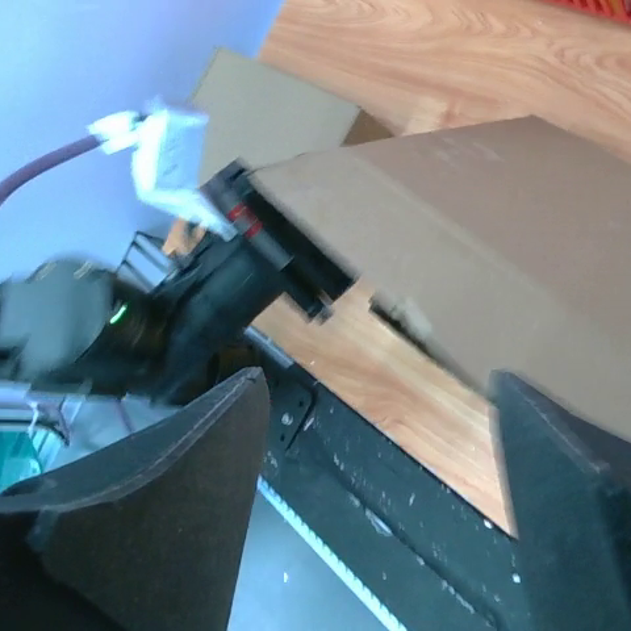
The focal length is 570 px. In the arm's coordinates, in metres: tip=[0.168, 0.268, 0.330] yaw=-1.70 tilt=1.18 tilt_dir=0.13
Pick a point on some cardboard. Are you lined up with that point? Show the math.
Cardboard: at (572, 276)
Spot straight below the gripper: (613, 420)
Error right in the image ≈ 0.026 m (measured in the arm's xy plane; from this camera angle, the point appears left of the landing spot)
Error up in the image ≈ 0.057 m
Image right, in the arm's axes = (cos(yaw), sin(yaw)) = (cos(-1.70), sin(-1.70)) = (-0.129, -0.992)
Image up, in the arm's axes = (-sin(yaw), cos(yaw)) = (0.992, -0.129)
Move = error right × image right + error up × image up = 0.026 × (-0.129, -0.992) + 0.057 × (0.992, -0.129) = (0.053, -0.033) m
Goal = tip + move = (0.168, 0.268) + (0.053, -0.033) = (0.221, 0.235) m
Length of the move = √(0.053² + (-0.033)²) = 0.062 m
Lined up (within 0.02 m)? 0.062 ≥ 0.02, so no
